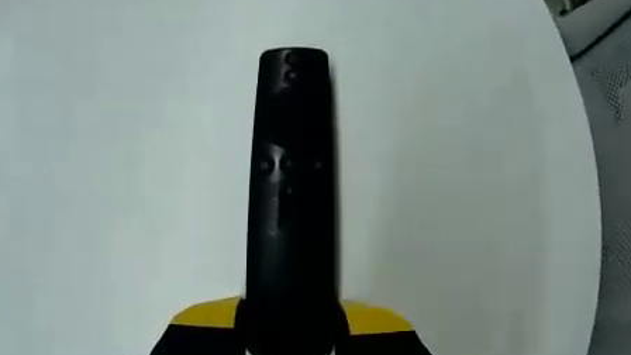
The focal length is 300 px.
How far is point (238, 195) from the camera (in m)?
0.145
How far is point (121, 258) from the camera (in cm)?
13.4
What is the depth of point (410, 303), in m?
0.123
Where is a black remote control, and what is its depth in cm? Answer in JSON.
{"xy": [290, 304], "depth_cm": 10.6}
